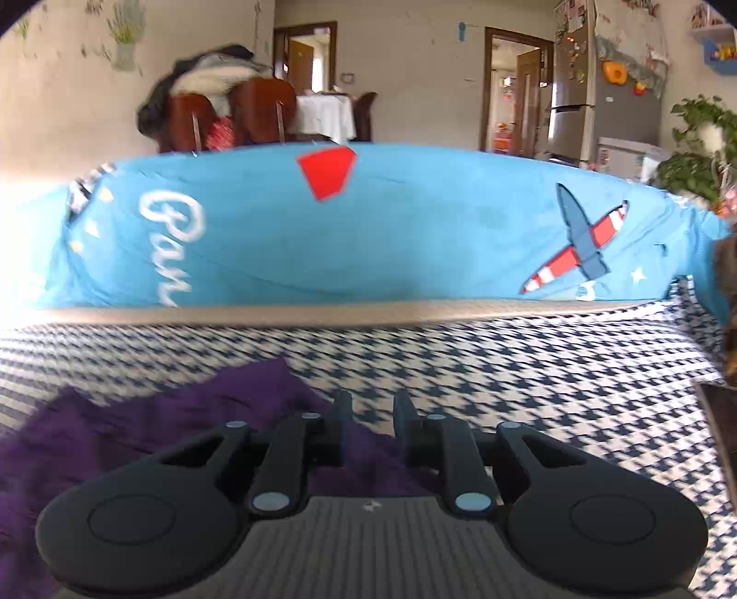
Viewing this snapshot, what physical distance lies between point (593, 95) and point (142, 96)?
8.624 ft

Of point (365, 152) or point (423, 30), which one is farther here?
point (423, 30)

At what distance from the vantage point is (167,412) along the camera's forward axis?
0.171 m

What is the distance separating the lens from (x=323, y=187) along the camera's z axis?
329mm

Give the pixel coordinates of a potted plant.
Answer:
(696, 152)

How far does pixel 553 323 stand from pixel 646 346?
124 mm

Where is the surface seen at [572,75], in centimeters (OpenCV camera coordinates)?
(134.9, -162.1, 155.9)

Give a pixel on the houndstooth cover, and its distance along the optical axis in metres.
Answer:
(530, 368), 0.275 metres

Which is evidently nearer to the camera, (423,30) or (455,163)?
(455,163)

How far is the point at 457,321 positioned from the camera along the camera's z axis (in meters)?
0.341

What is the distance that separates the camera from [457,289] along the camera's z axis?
0.362m

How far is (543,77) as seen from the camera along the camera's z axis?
2988mm

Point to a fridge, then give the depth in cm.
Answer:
(599, 106), 143.9 cm

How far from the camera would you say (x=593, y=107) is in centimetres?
146.0

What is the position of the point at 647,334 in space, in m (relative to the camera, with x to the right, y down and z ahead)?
(0.333, 0.020, 0.314)

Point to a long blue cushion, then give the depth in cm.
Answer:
(369, 239), 34.4 cm

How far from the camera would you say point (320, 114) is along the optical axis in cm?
165.1

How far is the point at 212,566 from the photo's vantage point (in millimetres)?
37

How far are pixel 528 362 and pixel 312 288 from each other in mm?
225

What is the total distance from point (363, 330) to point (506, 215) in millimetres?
200

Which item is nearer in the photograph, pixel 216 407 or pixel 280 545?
pixel 280 545
